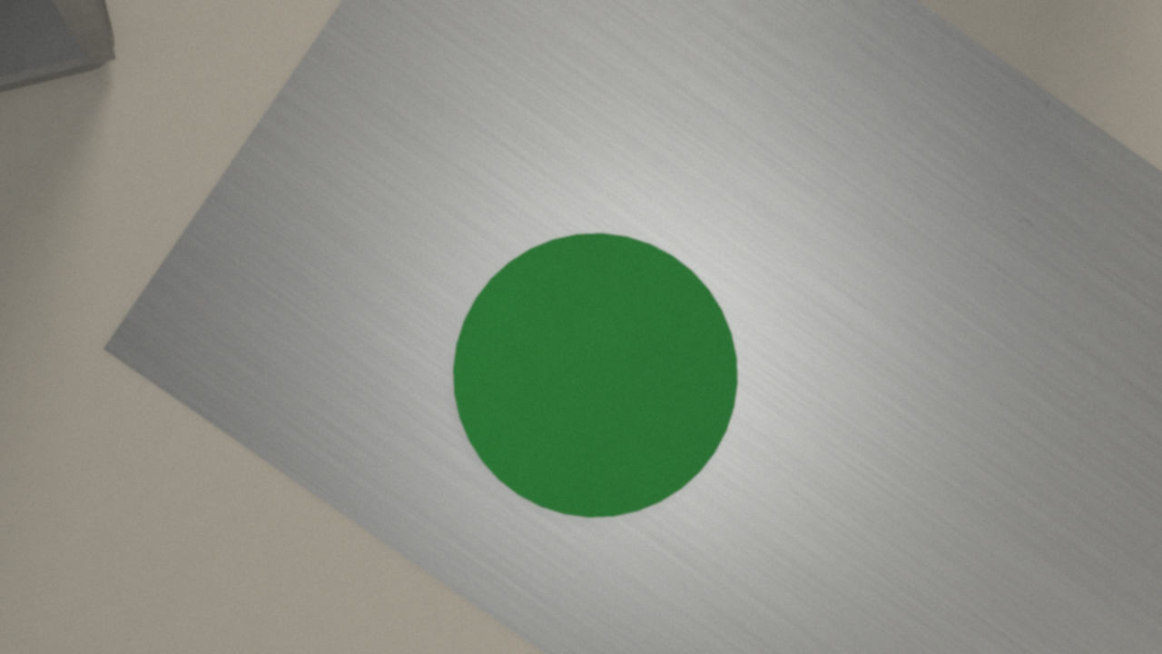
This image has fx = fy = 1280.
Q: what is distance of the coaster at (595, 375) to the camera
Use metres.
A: 0.405
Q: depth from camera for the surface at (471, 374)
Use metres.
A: 0.405
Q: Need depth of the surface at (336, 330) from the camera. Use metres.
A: 0.408
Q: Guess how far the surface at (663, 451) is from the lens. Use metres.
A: 0.405
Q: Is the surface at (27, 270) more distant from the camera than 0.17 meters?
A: Yep
